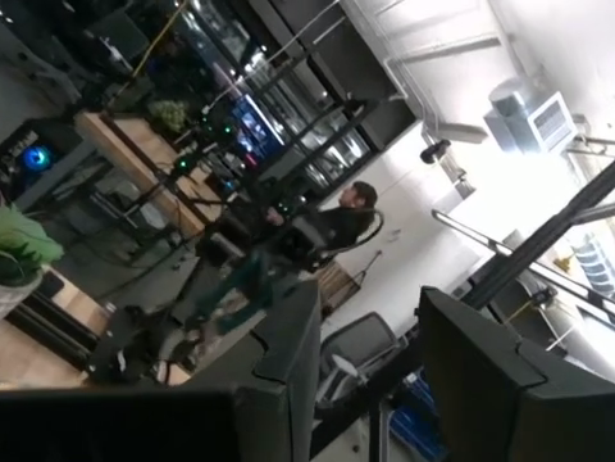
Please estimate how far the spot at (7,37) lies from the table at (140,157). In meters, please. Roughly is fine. 3.4m
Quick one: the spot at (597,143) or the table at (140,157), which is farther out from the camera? the spot at (597,143)
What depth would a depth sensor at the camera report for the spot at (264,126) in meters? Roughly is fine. 3.6m
